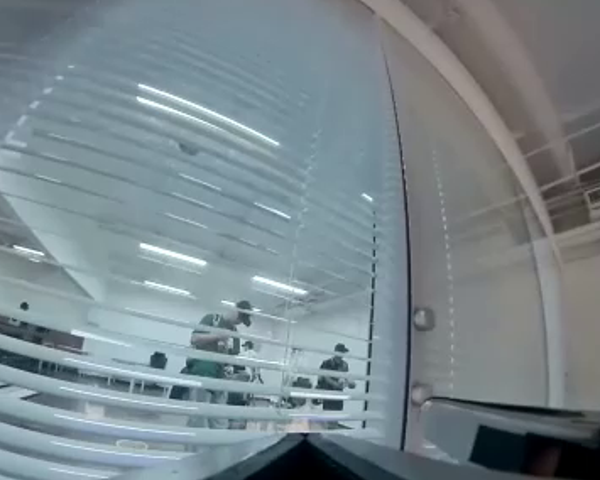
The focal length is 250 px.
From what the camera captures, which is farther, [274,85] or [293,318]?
[274,85]

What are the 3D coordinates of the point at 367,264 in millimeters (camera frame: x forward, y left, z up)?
(330, -89, -30)

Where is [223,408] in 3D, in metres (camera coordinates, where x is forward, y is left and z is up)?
(0.176, 0.065, -0.137)

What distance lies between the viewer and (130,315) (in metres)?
0.173

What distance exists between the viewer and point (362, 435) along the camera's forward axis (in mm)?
227

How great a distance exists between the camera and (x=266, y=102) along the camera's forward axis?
348 millimetres

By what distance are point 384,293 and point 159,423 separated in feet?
0.966

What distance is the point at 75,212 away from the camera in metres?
0.178

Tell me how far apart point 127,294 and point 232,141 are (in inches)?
7.92

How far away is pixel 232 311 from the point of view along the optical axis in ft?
0.707

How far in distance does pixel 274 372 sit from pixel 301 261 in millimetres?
121

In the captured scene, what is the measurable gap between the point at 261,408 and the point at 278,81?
0.435 metres

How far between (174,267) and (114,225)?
0.209 feet

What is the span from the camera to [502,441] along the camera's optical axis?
6.3cm

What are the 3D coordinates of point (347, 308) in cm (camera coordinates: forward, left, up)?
(28.4, -5.5, -7.8)

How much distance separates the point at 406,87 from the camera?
0.683 m

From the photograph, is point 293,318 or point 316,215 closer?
point 293,318

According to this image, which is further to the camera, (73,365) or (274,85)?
(274,85)

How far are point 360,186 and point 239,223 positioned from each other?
8.19 inches

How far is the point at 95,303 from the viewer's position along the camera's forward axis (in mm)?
162

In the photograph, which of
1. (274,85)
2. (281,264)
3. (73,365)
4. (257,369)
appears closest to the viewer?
(73,365)

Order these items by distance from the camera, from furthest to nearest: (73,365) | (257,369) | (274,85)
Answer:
(274,85), (257,369), (73,365)

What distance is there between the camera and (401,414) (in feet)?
0.807
